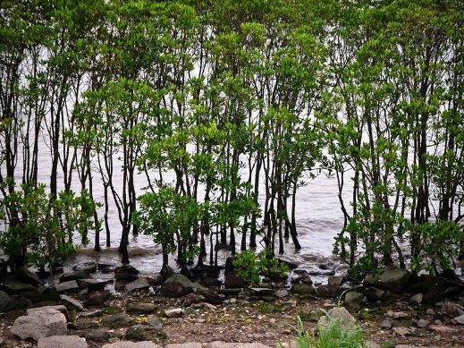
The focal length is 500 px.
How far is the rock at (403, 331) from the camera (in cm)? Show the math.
Endpoints: (392, 329), (414, 333)
True size ≈ 31.6 cm
Size in pixels = √((414 − 392)² + (333 − 329)²) = 22 px
Distance from the camera = focal length × true size / size in pixels = 500 × 31.6 / 22 = 718.2 cm
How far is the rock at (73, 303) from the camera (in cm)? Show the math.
Endpoints: (59, 296), (84, 308)
True size ≈ 45.1 cm
Size in pixels = √((84 − 59)² + (308 − 296)²) = 28 px
Distance from the camera = focal length × true size / size in pixels = 500 × 45.1 / 28 = 805.4 cm
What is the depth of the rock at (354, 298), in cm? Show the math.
Endpoints: (344, 297), (365, 297)
True size ≈ 36.4 cm
Size in pixels = 365 − 344 = 21 px
Distance from the camera = focal length × true size / size in pixels = 500 × 36.4 / 21 = 866.7 cm
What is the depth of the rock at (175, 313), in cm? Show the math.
Endpoints: (164, 314), (183, 311)
True size ≈ 29.0 cm
Size in pixels = √((183 − 164)² + (314 − 311)²) = 19 px
Distance from the camera = focal length × true size / size in pixels = 500 × 29.0 / 19 = 763.2 cm
